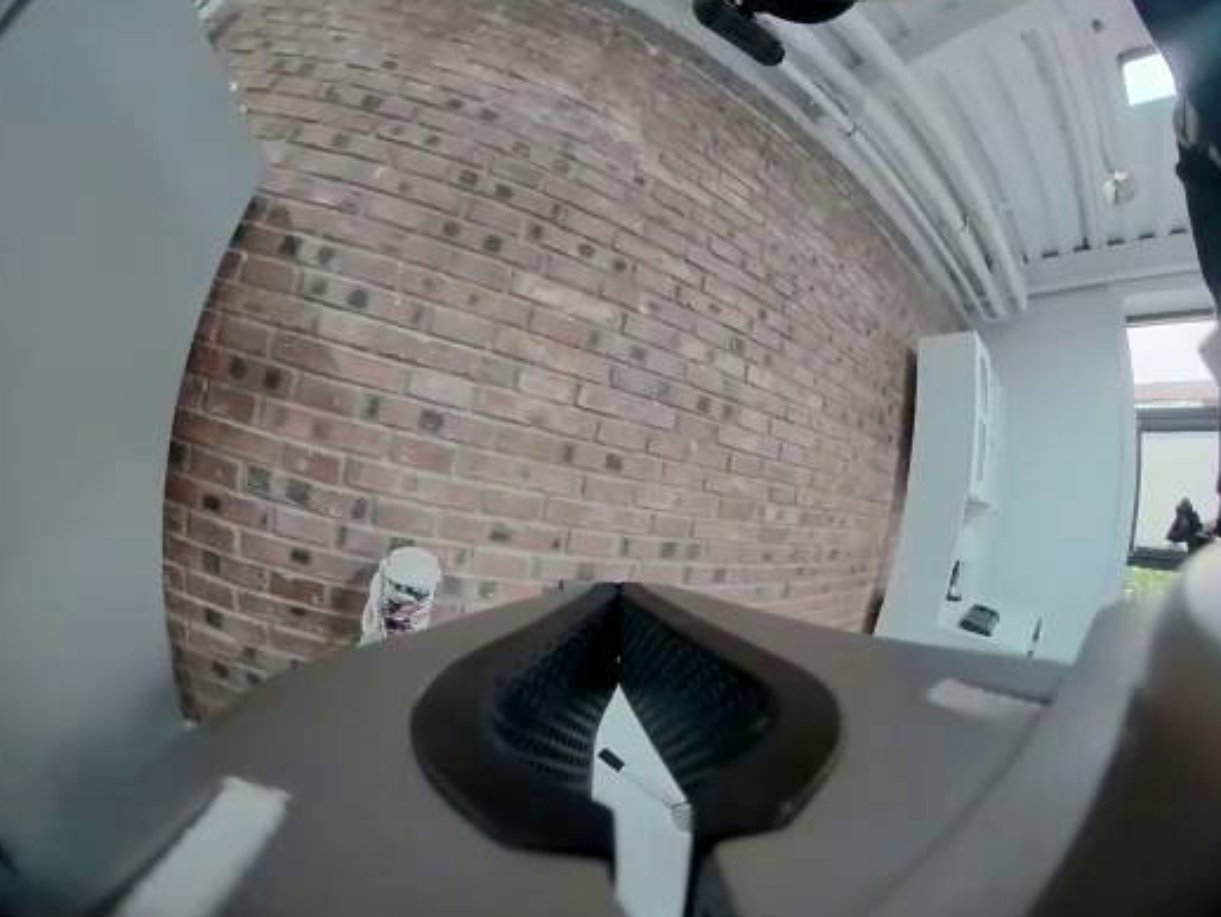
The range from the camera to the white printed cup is 44.7 cm.
